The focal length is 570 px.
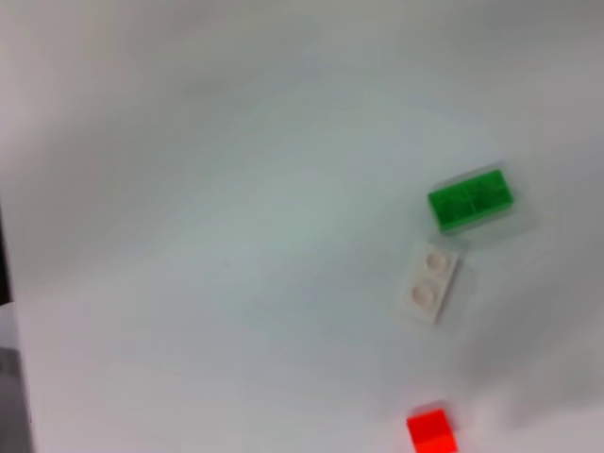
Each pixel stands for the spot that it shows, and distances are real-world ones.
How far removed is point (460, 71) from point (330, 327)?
13.7 cm

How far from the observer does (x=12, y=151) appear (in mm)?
307

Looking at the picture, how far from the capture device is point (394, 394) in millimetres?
244

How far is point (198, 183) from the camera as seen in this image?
0.932 feet

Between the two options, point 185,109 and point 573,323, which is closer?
point 573,323

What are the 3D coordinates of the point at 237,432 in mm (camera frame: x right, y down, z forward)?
(-31, 89, 250)

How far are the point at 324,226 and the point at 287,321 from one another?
1.85 inches

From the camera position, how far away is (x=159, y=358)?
0.265m

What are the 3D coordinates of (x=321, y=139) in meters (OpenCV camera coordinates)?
(0.007, -0.043, 0.280)

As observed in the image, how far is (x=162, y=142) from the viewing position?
0.293 m

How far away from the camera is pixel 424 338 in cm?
24.8

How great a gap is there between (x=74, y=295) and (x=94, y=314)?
0.049ft

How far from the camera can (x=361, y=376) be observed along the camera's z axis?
24.7cm

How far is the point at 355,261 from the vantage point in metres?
0.261

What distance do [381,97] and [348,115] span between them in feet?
0.060

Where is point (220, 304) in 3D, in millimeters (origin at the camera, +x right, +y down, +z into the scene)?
(-41, 36, 267)

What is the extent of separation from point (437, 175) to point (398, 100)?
0.043 meters

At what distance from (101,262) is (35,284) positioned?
0.035 meters

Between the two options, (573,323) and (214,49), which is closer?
(573,323)

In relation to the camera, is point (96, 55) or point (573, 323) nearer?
point (573, 323)

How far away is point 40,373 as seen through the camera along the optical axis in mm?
272
